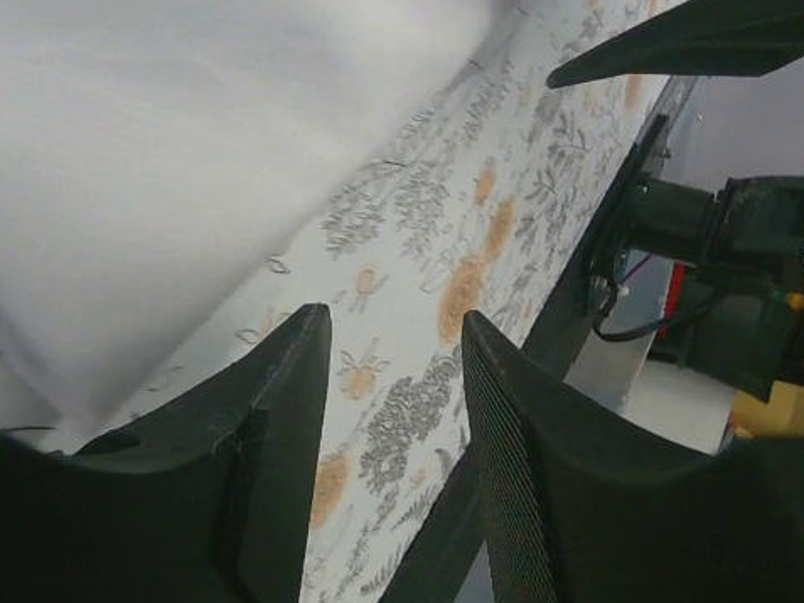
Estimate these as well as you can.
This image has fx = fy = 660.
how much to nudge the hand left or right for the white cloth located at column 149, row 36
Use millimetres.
left 47
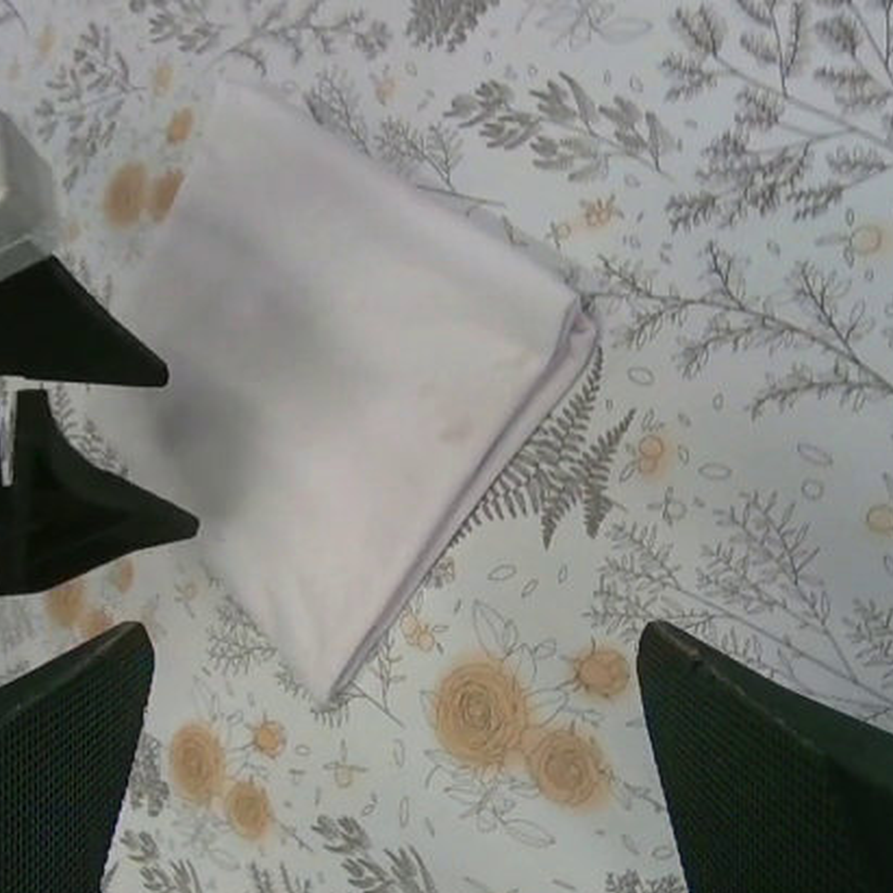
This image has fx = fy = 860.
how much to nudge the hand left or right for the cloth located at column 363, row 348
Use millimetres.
left 16
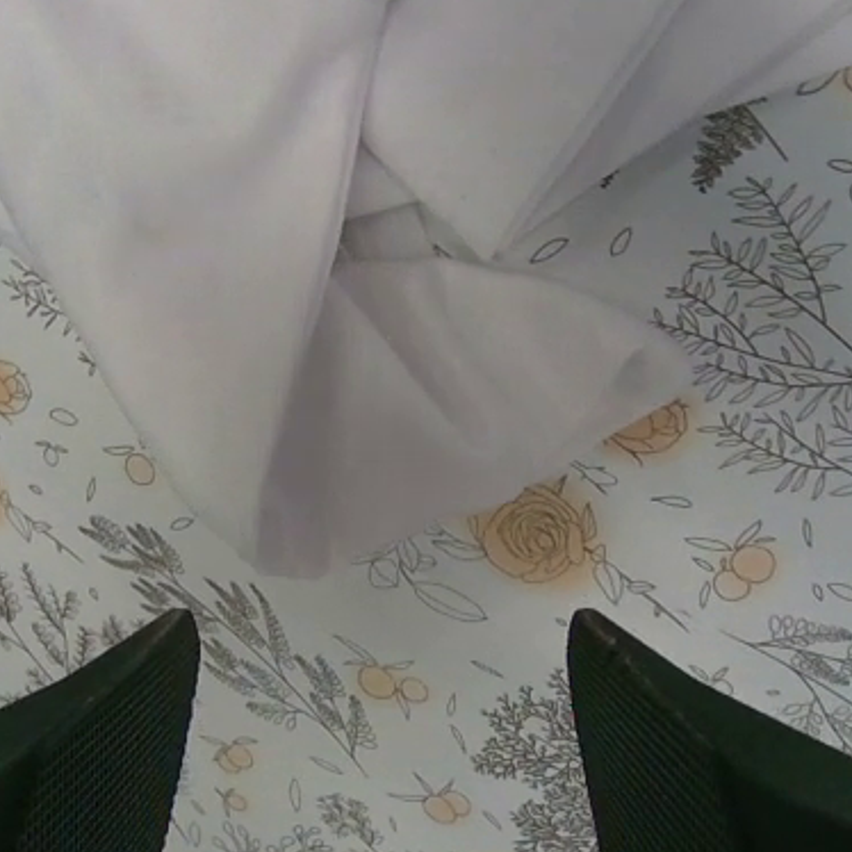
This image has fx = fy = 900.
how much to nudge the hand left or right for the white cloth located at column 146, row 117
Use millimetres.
left 45
